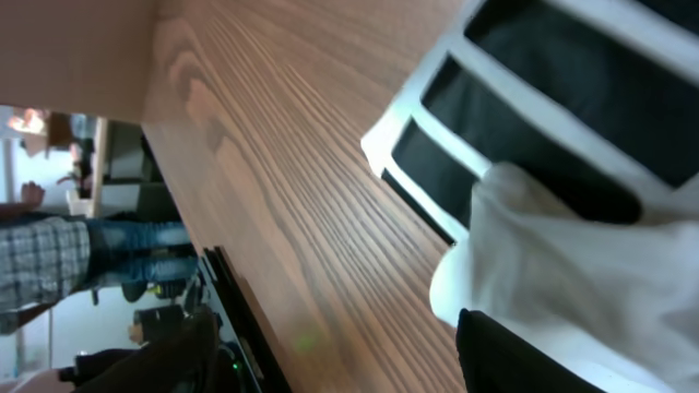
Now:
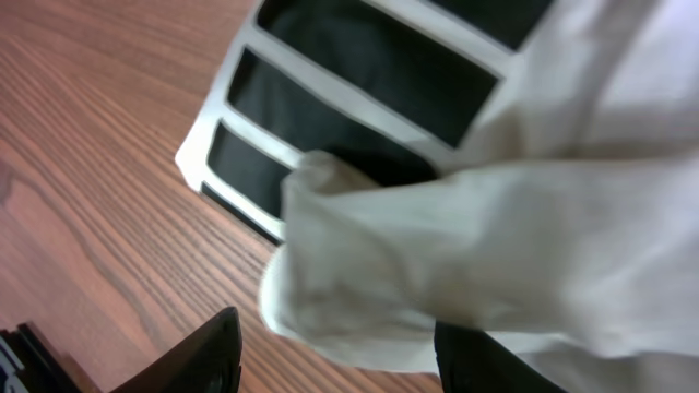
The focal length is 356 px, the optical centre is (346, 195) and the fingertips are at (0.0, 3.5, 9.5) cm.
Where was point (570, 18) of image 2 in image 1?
out of view
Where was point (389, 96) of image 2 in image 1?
[601, 124]
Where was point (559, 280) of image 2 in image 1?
out of view
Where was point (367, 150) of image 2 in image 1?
[562, 171]
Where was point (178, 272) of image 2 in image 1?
[339, 236]
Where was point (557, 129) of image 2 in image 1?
out of view
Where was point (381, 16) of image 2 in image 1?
[606, 43]
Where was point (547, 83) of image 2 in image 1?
out of view
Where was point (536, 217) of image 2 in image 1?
out of view
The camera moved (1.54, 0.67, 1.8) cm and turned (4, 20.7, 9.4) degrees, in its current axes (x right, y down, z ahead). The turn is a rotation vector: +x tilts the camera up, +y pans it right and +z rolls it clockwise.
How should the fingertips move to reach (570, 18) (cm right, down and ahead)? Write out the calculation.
In image 1: out of view, so can't triangulate
Estimated depth ≈ 7.7 cm
Right of the camera = (x - centre x) · depth / focal length = (570 - 346) · 7.7 / 356 = 4.8 cm
Down from the camera = (y - centre y) · depth / focal length = (18 - 195) · 7.7 / 356 = -3.8 cm
From the fingertips = (right, down, depth) - fingertips = (4.8, -3.8, 7.7) - (0.0, 3.5, 9.5) = (4.8, -7.3, -1.8) cm
Between the fingers? no
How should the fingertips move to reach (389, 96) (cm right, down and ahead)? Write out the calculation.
In image 1: (601, 124)
Lens distortion: small
Corrected for the turn = (601, 124) rotated by (-4, -20.7, -9.4) degrees = (429, 134)
Disparity in x = 429 - 389 = 40 px
Pixels from centre = 429 - 346 = 83 px
Depth = (focal length · move right - pixels from centre · move ahead) / disparity = (356 · 1.54 - 83 · 1.8) / 40 = (548.24 - 149.4) / 40 = 398.84 / 40 = 10.0 cm
Right of the camera = (x - centre x) · depth / focal length = (389 - 346) · 10.0 / 356 = 1.2 cm
Down from the camera = (y - centre y) · depth / focal length = (96 - 195) · 10.0 / 356 = -2.8 cm
From the fingertips = (right, down, depth) - fingertips = (1.2, -2.8, 10.0) - (0.0, 3.5, 9.5) = (1.2, -6.3, 0.5) cm
Between the fingers? no
